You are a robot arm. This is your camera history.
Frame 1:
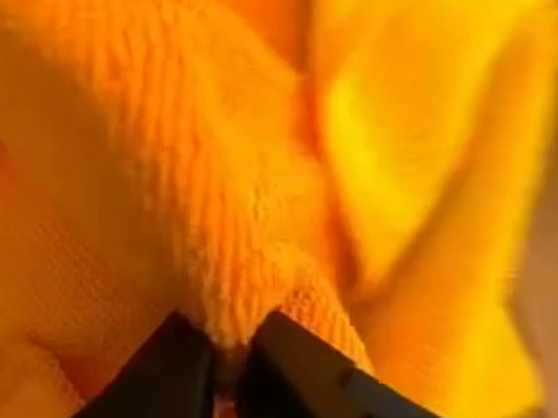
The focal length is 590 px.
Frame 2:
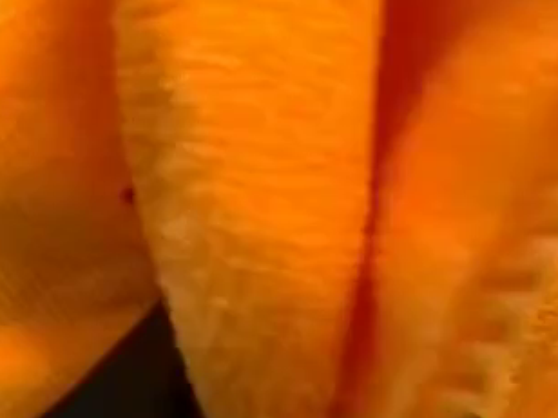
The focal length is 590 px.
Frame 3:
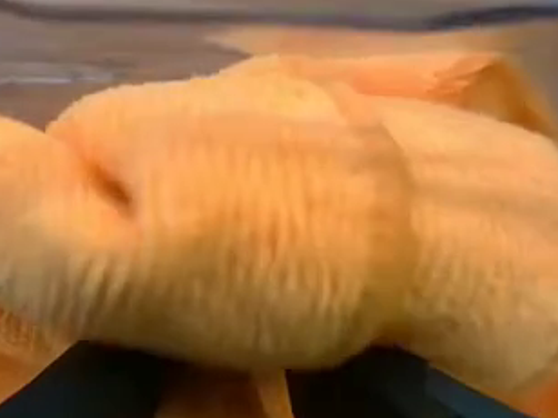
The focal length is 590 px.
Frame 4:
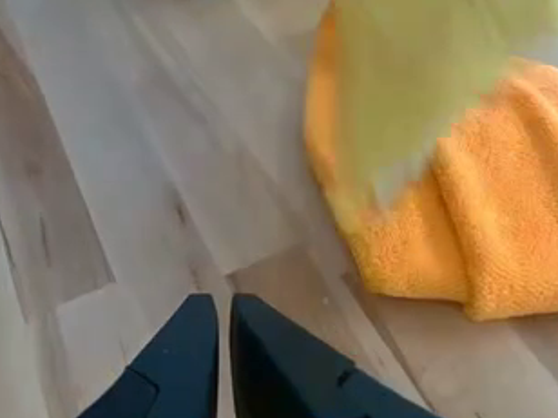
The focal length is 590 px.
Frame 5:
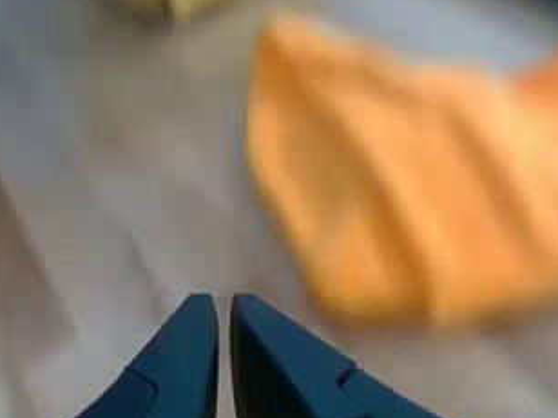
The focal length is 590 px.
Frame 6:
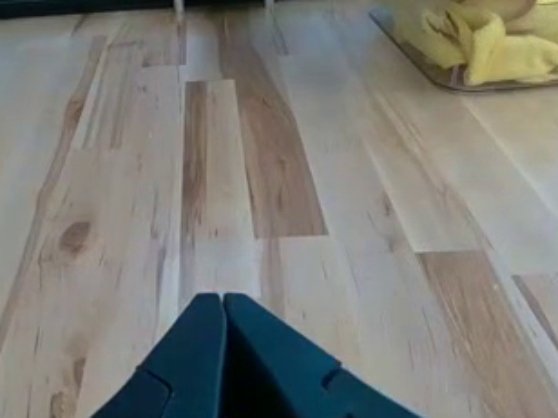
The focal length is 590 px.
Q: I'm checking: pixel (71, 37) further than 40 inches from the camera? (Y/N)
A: N
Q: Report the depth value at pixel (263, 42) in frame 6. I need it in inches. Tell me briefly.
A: Maybe 24 inches.
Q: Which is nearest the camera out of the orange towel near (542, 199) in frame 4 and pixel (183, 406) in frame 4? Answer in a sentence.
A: It looks like pixel (183, 406) in frame 4 is nearer.
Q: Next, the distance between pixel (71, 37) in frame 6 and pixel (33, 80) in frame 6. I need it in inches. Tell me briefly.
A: Just about 5 inches.
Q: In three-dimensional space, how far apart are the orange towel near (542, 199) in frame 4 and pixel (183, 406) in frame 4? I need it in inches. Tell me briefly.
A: Around 9 inches, point to point.
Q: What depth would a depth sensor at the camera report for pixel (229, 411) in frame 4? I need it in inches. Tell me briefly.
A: 9 inches, roughly.
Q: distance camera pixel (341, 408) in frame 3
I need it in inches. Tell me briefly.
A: Somewhere near 3 inches.
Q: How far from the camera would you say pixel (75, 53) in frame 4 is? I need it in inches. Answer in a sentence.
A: The depth is 14 inches.
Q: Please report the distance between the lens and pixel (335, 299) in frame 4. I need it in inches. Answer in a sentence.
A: The camera is 10 inches from pixel (335, 299) in frame 4.
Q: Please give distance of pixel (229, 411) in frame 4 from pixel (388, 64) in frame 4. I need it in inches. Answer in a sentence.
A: They're about 5 inches apart.
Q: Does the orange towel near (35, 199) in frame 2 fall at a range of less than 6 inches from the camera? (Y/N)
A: Y
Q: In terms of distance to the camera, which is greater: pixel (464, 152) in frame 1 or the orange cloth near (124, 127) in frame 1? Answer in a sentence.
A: Pixel (464, 152) in frame 1, it's more distant.
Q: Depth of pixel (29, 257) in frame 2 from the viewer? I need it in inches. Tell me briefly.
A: 4 inches or so.
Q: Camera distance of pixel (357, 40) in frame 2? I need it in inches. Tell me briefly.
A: Roughly 3 inches.
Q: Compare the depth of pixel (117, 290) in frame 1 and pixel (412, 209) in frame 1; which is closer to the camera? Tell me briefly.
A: Looks like pixel (117, 290) in frame 1.
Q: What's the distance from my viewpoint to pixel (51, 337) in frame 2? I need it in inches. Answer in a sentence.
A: Pixel (51, 337) in frame 2 sits about 4 inches away.
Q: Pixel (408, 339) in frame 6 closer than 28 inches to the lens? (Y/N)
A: Y
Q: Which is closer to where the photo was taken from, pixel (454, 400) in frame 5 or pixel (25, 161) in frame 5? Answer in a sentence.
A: Pixel (454, 400) in frame 5 is the nearer one.
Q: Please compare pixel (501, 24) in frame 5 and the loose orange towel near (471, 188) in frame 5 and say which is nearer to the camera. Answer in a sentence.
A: The loose orange towel near (471, 188) in frame 5 is the nearer one.
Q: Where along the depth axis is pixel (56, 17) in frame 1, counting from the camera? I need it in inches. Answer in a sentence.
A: I'd say 3 inches.
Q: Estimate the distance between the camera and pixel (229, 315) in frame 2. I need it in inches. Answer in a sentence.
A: It's 3 inches away.
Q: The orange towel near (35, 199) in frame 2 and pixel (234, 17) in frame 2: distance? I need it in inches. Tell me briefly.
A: 2 inches or so.
